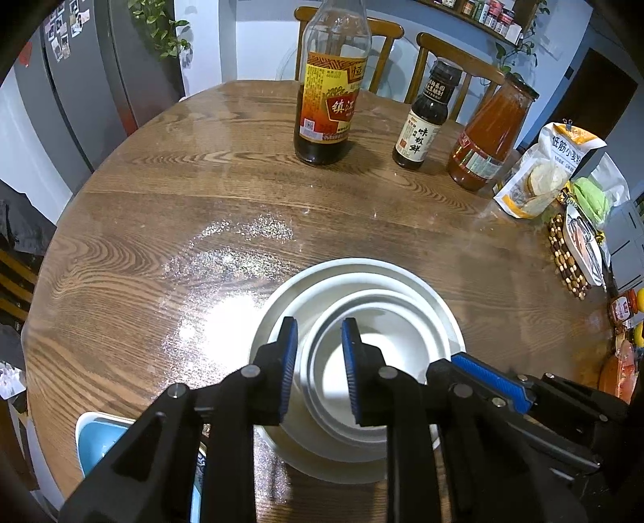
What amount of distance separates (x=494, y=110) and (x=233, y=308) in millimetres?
360

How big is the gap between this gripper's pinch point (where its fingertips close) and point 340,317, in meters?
0.011

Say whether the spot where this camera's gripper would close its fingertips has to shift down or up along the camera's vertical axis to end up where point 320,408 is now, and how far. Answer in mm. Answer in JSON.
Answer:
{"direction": "down", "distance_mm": 40}

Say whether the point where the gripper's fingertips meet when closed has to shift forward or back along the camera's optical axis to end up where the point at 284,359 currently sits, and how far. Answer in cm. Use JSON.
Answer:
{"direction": "back", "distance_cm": 4.1}

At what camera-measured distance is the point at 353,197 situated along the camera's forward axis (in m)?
0.263

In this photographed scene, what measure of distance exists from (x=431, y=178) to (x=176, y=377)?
1.207 ft

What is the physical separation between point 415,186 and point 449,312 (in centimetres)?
19.1

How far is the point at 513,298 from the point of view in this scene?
234 millimetres

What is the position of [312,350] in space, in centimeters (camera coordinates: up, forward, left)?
(-4.6, 12.3, 0.6)

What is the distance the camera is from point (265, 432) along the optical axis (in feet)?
0.345

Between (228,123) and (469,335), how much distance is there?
0.410m

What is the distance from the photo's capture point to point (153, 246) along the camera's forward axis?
204mm

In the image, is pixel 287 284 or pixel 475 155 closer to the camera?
pixel 287 284

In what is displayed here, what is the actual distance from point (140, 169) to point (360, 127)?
1.065 feet

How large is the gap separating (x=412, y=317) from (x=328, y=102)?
19.9 centimetres

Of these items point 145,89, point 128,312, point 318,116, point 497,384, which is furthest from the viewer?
point 145,89

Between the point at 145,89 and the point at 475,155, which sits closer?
the point at 475,155

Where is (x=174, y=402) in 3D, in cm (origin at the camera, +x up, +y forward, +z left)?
(-4.6, 6.0, 4.9)

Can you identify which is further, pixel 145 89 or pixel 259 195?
pixel 145 89

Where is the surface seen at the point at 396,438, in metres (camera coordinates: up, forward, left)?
(-0.045, 0.050, -0.019)

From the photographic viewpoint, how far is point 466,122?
1029 mm

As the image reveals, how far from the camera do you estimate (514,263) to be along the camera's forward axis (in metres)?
0.259

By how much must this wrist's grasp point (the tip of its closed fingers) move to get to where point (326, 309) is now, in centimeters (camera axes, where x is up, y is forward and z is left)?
(0.7, 1.5, -0.2)

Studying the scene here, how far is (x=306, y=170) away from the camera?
0.893 ft

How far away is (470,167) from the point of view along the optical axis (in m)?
0.270

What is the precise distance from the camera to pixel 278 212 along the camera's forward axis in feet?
0.787

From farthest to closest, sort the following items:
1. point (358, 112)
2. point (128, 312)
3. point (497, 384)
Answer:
point (358, 112), point (128, 312), point (497, 384)
